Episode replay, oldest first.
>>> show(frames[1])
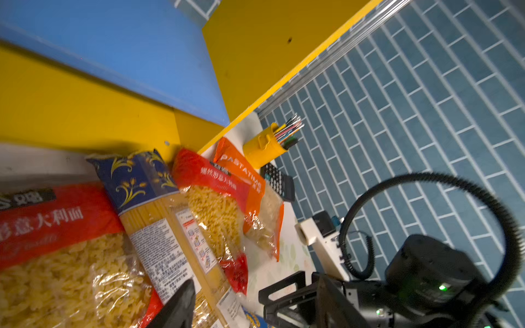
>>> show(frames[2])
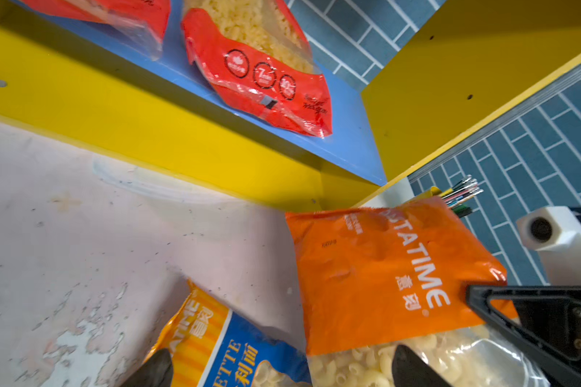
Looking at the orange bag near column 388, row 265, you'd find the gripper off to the left in this shot.
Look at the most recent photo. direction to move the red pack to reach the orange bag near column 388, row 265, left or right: right
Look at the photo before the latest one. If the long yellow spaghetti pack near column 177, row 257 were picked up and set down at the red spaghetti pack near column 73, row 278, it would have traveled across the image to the left.
